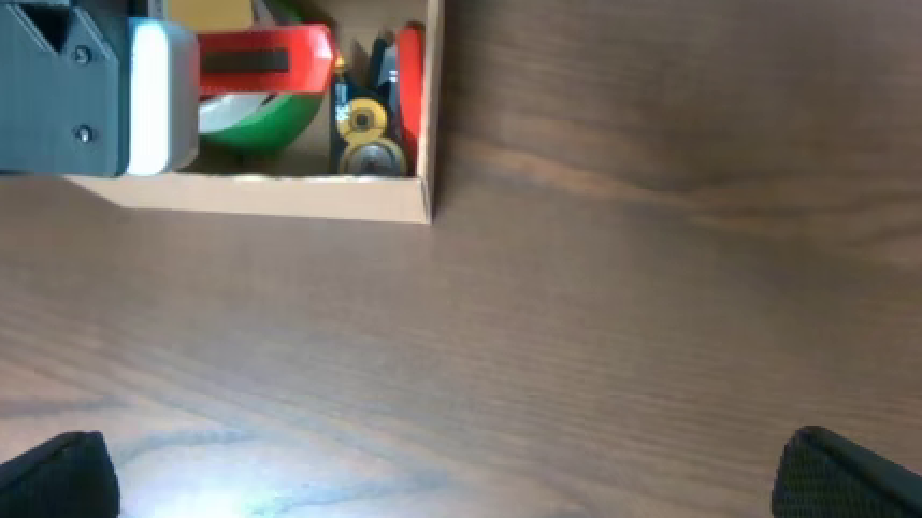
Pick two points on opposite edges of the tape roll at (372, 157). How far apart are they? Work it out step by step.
True span ~ 3.5 cm
Opposite edges: (342, 157), (402, 157)
Span in the image = 402 - 342 = 60 px
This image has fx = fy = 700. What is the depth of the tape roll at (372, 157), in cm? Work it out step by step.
Distance = focal length * true span / span in the image = 700 * 3.5 / 60 = 40.8 cm
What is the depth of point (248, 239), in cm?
42.7
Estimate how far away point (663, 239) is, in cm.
42.3
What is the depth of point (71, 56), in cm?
17.7
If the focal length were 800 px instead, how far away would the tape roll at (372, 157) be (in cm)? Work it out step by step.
Distance = focal length * true span / span in the image = 800 * 3.5 / 60 = 46.7 cm
